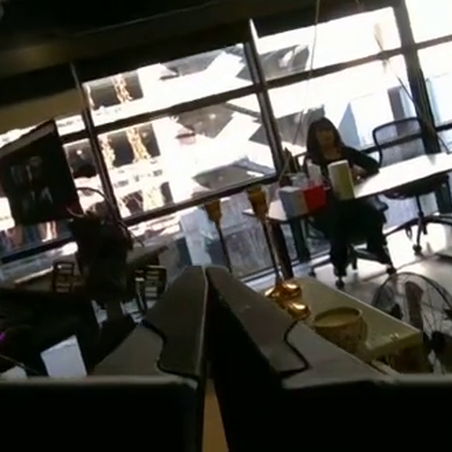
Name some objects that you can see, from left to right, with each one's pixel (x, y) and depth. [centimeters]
1. red box: [315, 197]; 260.5 cm
2. gold bowl: [345, 328]; 51.9 cm

